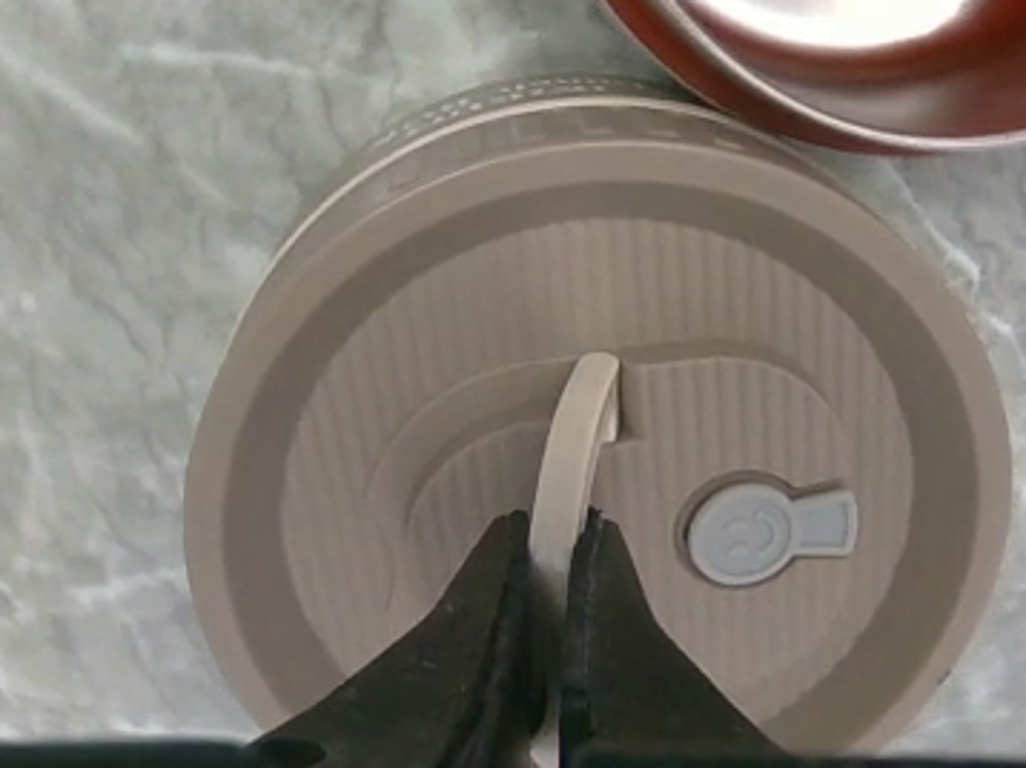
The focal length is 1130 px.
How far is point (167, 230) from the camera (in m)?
0.194
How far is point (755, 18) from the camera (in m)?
0.188
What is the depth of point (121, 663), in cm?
22.9
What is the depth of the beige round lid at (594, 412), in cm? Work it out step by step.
True size ≈ 10.6 cm
Endpoints: (211, 396), (1004, 430)
Size in the image = sqrt((1004 - 211)^2 + (430 - 396)^2) = 794 px
Distance = focal length * true size / size in the image = 1130 * 10.6 / 794 = 15.1 cm
